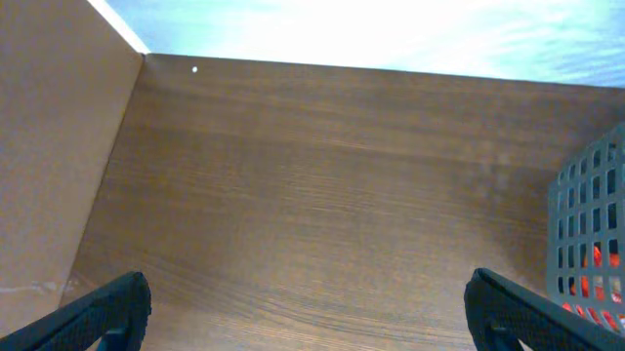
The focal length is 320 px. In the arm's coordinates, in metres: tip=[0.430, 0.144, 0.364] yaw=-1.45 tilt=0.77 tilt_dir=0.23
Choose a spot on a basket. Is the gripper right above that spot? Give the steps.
Basket: pixel (587, 190)
Spot straight below the gripper: (338, 281)
Error right in the picture ≈ 0.290 m
Error up in the picture ≈ 0.102 m
Picture right, in the arm's axes = (cos(yaw), sin(yaw)) = (cos(-1.45), sin(-1.45)) = (0.121, -0.993)
Picture up, in the arm's axes = (-sin(yaw), cos(yaw)) = (0.993, 0.121)
Move = error right × picture right + error up × picture up = 0.290 × (0.121, -0.993) + 0.102 × (0.993, 0.121) = (0.136, -0.276) m
Goal = tip + move = (0.430, 0.144) + (0.136, -0.276) = (0.566, -0.132) m
Length of the move = √(0.136² + (-0.276)²) = 0.308 m
Lined up (within 0.02 m)? 0.308 ≥ 0.02, so no
